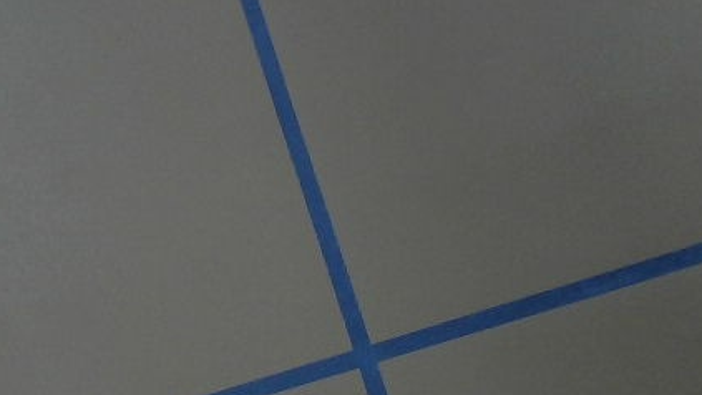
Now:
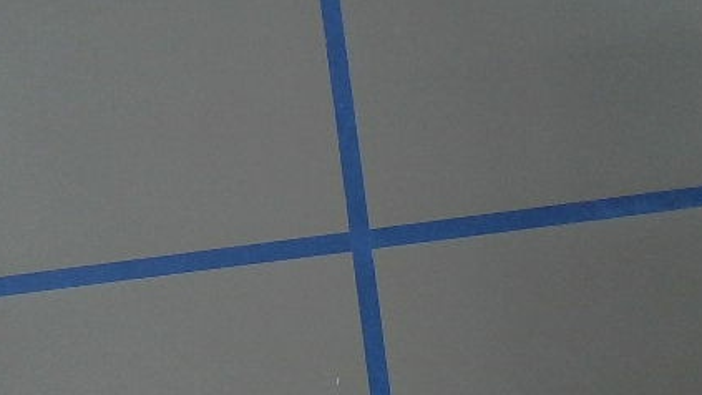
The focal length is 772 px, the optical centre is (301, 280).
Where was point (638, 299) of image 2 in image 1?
[638, 368]
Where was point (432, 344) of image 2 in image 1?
out of view
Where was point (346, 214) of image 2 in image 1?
[346, 334]
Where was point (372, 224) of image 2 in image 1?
[372, 339]
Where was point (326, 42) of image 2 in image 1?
[300, 179]
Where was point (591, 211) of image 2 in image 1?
[576, 291]
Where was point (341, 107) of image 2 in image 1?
[324, 236]
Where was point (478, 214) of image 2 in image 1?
[470, 313]
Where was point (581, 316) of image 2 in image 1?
[587, 393]
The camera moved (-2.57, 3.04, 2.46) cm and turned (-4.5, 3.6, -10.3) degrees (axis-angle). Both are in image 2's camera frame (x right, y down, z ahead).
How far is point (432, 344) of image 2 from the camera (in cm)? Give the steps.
Match in image 1: out of view, so can't triangulate
Depth ≈ 37.2 cm
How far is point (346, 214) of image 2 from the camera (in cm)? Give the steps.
Match in image 1: (346, 334)
Lens distortion: small
With the camera's turn undone = (346, 334) rotated by (4.5, -3.6, 10.3) degrees = (293, 276)
Parallax in y = 276 − 214 = 62 px
Pixels from centre = 276 − 280 = -4 px
Depth = (focal length × move down − pixels from centre × move ahead) ÷ parallax = (772 × 3.04 − (-4) × 2.46) ÷ 62 = (2346.88 − (-9.84)) ÷ 62 = 2356.72 ÷ 62 = 38.0 cm
